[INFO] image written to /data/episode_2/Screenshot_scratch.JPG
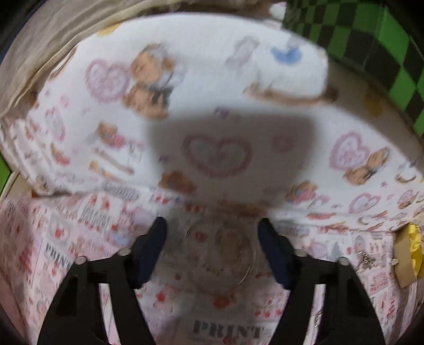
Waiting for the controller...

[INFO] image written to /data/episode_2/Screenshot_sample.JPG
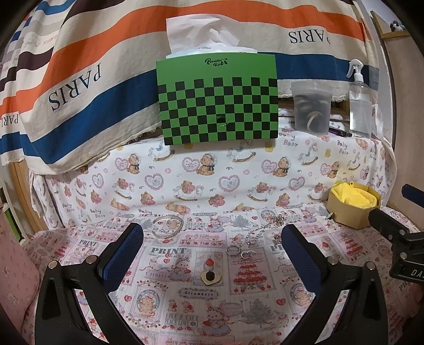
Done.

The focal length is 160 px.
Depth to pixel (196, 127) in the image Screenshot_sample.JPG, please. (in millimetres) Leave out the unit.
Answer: 226
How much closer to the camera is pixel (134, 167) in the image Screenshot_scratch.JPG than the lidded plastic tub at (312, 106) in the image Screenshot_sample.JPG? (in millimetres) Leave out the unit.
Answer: 137
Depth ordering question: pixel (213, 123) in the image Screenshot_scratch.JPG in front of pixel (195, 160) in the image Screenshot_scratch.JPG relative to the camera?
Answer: yes
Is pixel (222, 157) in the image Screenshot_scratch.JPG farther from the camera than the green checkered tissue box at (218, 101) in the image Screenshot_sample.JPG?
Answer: no
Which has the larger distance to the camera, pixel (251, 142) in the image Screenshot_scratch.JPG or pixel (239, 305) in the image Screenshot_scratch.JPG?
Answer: pixel (239, 305) in the image Screenshot_scratch.JPG
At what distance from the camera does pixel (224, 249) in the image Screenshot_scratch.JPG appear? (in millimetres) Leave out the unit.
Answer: 126
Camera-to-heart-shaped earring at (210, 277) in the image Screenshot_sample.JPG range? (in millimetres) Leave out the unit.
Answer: 173
